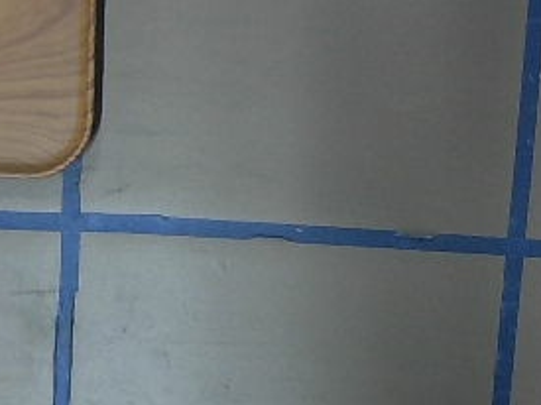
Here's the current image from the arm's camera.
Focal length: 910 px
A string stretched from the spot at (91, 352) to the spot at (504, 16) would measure 287mm.
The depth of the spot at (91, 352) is 494mm.
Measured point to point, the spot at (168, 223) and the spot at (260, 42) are 109mm apart.
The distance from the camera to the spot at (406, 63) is 489mm.
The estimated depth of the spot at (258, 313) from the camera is 496mm.
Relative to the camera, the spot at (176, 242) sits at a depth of 492mm.
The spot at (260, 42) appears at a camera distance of 485mm.
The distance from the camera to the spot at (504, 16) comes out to 488mm.
